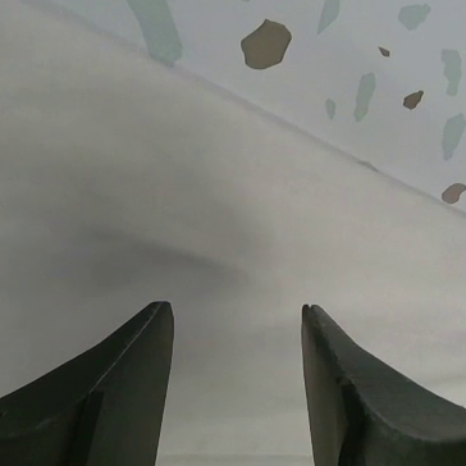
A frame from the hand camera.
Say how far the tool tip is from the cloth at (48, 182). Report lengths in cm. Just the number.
6.8
